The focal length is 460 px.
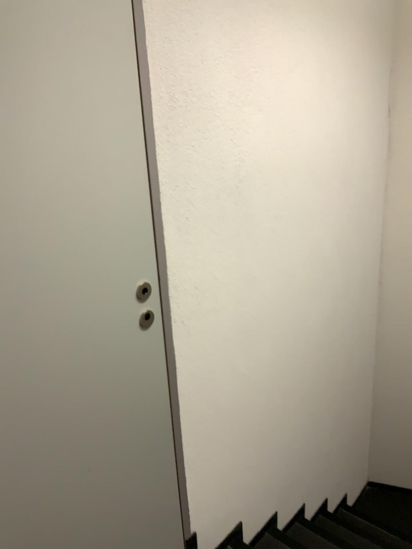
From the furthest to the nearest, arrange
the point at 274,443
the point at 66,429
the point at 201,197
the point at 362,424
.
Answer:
1. the point at 362,424
2. the point at 274,443
3. the point at 201,197
4. the point at 66,429

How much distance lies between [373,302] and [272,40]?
1.70m

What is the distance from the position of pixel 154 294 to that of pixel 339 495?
214 centimetres

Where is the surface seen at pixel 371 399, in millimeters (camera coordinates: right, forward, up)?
(1058, 2934, -831)

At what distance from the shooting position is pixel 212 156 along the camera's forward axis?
1408mm

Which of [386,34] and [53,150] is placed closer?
[53,150]

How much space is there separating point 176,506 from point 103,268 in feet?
2.97

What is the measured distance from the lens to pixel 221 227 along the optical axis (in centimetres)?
150

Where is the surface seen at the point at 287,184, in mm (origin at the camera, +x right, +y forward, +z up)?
(314, 1755, 320)

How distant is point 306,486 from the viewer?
2352mm

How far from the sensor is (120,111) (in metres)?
1.13

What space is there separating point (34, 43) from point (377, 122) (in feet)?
6.14

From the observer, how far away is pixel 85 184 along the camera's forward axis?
1089 mm

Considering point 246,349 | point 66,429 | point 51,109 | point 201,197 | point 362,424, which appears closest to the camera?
point 51,109

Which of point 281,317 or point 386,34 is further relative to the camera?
point 386,34

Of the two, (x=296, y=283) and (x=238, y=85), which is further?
(x=296, y=283)

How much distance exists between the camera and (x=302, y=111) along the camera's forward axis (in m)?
1.75

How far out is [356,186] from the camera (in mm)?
2240

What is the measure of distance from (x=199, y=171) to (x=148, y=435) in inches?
31.9

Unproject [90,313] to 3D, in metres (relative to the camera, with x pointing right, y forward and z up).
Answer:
(-0.29, 1.16, -0.11)

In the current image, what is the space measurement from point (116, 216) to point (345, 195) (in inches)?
53.0

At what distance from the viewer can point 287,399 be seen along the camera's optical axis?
2.04m

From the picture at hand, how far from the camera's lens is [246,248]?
5.32 feet
